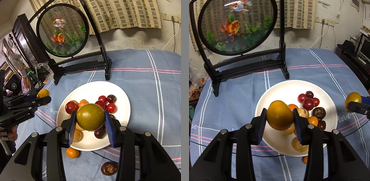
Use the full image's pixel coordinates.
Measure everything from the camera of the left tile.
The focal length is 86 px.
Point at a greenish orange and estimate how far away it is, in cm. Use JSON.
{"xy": [90, 117], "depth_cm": 9.8}
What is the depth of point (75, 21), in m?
0.27
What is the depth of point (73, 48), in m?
0.38
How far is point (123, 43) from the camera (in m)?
0.84
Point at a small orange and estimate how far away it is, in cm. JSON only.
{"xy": [72, 152], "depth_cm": 19.0}
